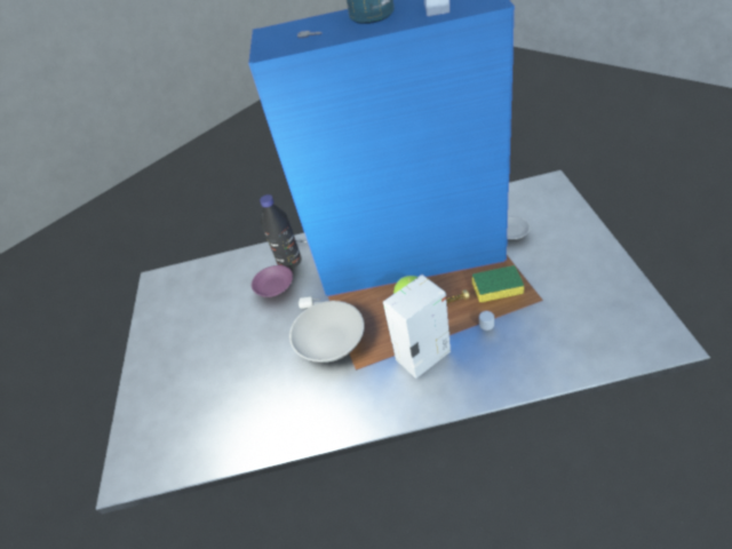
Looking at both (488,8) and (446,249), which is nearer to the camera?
(488,8)

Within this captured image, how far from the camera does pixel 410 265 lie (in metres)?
1.257

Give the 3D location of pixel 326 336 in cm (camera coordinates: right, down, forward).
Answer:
(-9.0, 14.2, 120.6)

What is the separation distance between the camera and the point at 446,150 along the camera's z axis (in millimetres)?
1044

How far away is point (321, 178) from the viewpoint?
1.059m

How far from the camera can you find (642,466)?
180.9cm

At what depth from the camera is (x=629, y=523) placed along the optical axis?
169.4cm

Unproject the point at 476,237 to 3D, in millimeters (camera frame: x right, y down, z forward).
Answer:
(254, -86, 1216)

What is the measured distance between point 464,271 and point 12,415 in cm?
228.0

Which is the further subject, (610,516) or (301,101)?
(610,516)

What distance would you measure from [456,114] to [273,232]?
1.776 ft

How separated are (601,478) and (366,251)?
4.097 feet

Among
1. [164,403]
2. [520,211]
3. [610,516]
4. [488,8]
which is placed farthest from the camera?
[610,516]

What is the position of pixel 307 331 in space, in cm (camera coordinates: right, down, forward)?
(-13.6, 13.0, 121.5)

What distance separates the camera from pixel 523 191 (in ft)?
4.776

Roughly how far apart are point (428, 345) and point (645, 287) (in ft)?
1.688

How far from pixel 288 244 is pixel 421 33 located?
0.633 meters

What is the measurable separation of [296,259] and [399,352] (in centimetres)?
43.9

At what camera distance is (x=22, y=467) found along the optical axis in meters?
2.220

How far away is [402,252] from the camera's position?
122.3 centimetres

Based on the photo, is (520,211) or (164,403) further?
(520,211)

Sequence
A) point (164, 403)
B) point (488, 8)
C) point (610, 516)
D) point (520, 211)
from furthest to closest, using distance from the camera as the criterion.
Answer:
point (610, 516) > point (520, 211) > point (164, 403) > point (488, 8)

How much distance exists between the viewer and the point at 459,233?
3.946 ft
